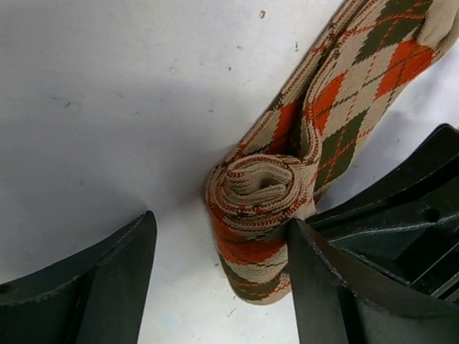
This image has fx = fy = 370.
[request] How far does the knit located at column 406, row 14 sit from the gripper fingertips?
[reply] 135 mm.
